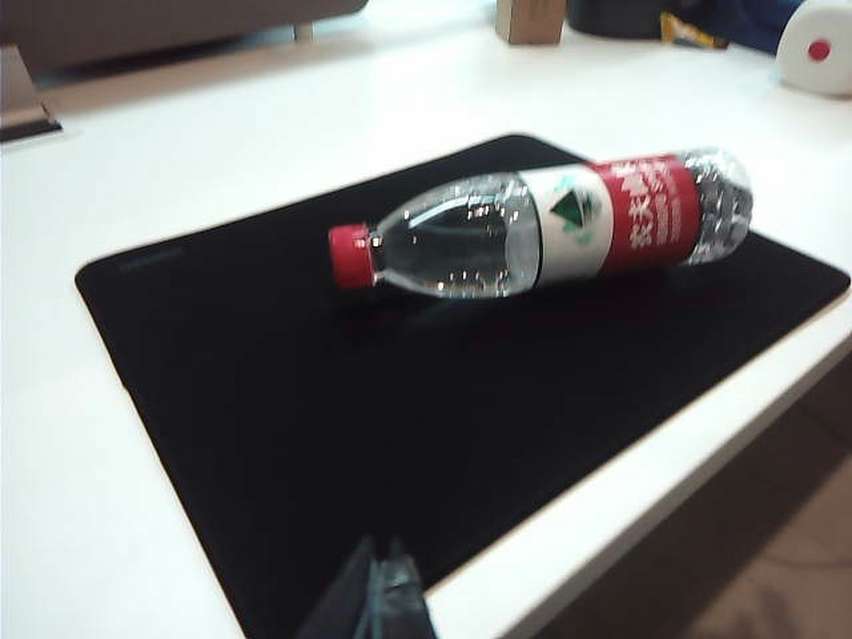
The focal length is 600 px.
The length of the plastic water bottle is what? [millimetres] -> about 222 mm
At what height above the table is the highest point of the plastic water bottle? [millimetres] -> about 67 mm
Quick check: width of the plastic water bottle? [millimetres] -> about 56 mm
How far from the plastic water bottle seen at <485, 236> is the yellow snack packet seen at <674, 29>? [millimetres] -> about 601 mm
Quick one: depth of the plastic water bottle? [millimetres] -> about 286 mm
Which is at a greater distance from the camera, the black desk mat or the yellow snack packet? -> the yellow snack packet
